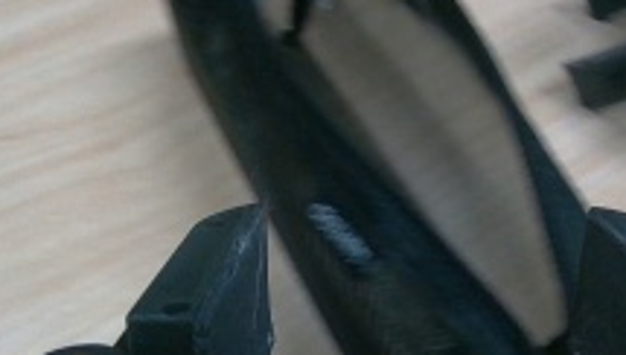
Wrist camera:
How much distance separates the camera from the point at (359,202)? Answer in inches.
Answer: 6.4
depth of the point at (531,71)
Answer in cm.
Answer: 29.7
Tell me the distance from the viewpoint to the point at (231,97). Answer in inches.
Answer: 7.9
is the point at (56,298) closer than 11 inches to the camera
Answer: Yes.
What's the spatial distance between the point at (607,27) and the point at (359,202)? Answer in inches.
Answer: 9.0
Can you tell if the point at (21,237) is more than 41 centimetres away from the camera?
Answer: No.
